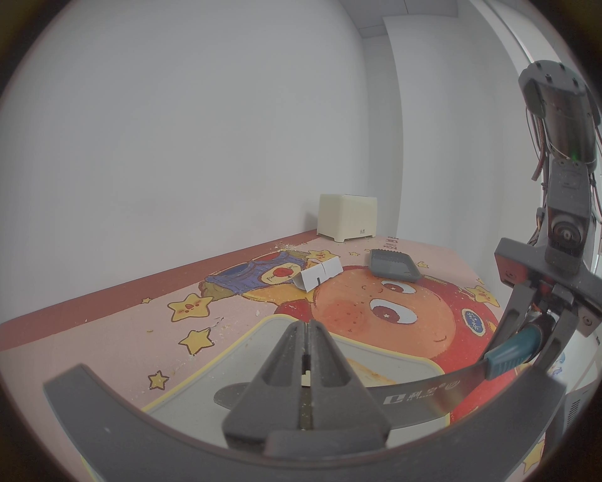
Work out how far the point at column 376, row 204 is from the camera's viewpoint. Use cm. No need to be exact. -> 61
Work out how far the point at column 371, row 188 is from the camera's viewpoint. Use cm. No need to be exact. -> 141
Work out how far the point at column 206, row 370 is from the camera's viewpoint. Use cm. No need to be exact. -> 11
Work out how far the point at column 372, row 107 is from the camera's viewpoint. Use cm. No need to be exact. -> 123
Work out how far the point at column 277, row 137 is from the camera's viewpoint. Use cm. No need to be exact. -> 46
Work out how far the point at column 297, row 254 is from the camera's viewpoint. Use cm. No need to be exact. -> 42
